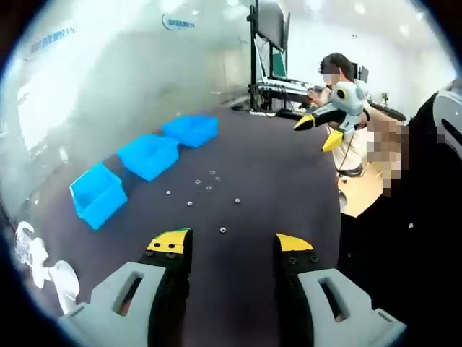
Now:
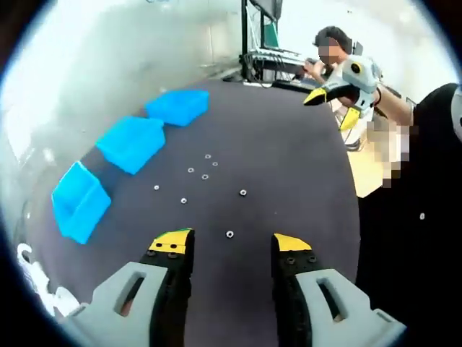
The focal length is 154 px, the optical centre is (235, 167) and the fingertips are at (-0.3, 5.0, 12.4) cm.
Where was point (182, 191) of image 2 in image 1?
[189, 196]
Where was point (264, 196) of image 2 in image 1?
[256, 205]
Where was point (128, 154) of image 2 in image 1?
[145, 164]
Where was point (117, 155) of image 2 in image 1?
[135, 164]
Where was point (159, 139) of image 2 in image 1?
[173, 155]
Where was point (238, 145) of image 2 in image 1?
[239, 165]
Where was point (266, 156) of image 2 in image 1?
[261, 175]
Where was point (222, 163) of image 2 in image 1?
[224, 178]
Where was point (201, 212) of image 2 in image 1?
[203, 215]
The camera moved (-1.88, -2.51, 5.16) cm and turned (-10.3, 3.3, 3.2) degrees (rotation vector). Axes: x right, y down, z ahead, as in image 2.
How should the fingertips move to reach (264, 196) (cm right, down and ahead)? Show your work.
In image 1: (256, 205)
Lens distortion: small
With the camera's turn undone = (256, 205) rotated by (10.3, -3.3, -3.2) degrees = (248, 176)
Parallax in y = 176 - 196 = -20 px
Pixels from centre = 176 - 167 = 9 px
Depth = (focal length * move down - pixels from centre * move ahead) / parallax = (154 * (-2.51) - 9 * 5.16) / (-20) = (-386.54 - 46.44) / (-20) = -432.98 / (-20) = 21.6 cm
Right of the camera ≈ 4.2 cm
Down from the camera ≈ 4.2 cm
From the fingertips = (right, down, depth) - fingertips = (4.2, 4.2, 21.6) - (-0.3, 5.0, 12.4) = (4.5, -0.8, 9.2) cm
Between the fingers? no
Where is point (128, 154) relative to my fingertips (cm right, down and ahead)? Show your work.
In image 1: (145, 164)
Lens distortion: too large to triangulate
Depth ≈ 21.6 cm
Right of the camera ≈ -18.4 cm
Down from the camera ≈ -2.3 cm
From the fingertips = (right, down, depth) - fingertips = (-18.4, -2.3, 21.6) - (-0.3, 5.0, 12.4) = (-18.1, -7.3, 9.2) cm
Between the fingers? no
